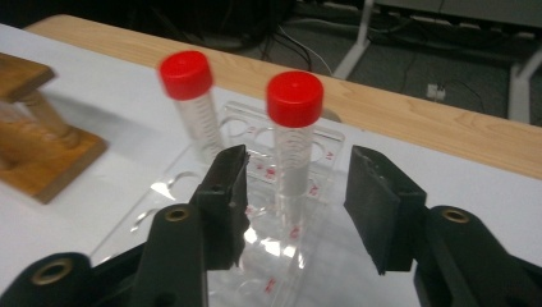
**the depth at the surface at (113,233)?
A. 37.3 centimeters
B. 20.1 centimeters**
B

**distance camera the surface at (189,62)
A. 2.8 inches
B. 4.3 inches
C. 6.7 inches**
B

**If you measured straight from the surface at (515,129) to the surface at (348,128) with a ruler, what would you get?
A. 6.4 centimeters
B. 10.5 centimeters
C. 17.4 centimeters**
C

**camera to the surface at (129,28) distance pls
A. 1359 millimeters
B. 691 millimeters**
A

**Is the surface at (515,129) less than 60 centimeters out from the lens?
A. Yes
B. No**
A

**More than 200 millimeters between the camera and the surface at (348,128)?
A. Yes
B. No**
A

